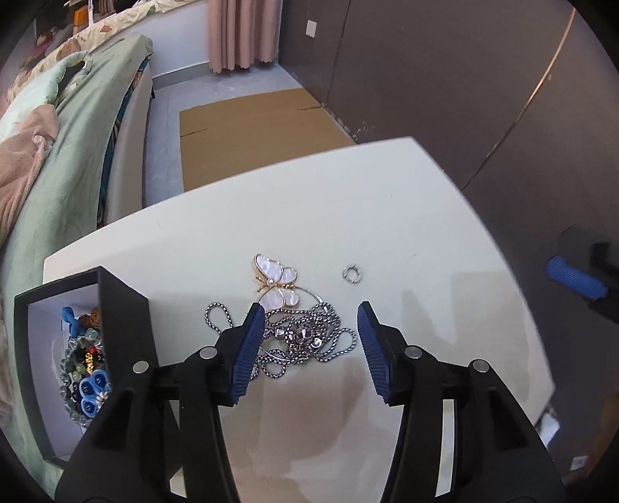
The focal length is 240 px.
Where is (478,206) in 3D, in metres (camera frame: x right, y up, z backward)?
(0.456, 0.111, -0.515)

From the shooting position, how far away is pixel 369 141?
84.4 cm

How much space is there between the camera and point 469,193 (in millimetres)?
531

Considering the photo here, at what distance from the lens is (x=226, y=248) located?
0.165 meters

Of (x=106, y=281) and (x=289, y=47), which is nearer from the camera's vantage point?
(x=106, y=281)

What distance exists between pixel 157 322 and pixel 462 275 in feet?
0.805

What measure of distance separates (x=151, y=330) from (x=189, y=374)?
0.096 meters

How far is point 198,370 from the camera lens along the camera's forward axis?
6.6cm

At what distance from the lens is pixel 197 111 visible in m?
0.942

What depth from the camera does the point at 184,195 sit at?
0.181m

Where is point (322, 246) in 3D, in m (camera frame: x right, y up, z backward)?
(0.010, 0.001, -0.176)

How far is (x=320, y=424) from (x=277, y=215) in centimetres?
15.4

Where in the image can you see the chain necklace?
[306,341]

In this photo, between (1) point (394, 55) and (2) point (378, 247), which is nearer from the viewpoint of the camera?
(2) point (378, 247)

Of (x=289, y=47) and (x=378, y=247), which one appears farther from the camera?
(x=289, y=47)

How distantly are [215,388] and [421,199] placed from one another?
0.729 feet

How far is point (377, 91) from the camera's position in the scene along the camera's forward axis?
0.684 m

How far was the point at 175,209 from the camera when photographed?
0.570ft
